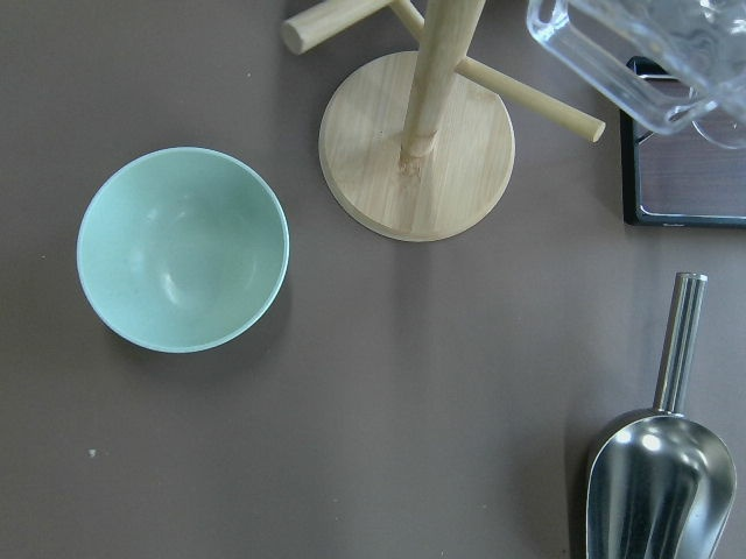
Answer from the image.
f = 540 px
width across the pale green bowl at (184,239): 133 millimeters
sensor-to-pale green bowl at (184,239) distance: 390 millimeters
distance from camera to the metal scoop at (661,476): 368 millimeters
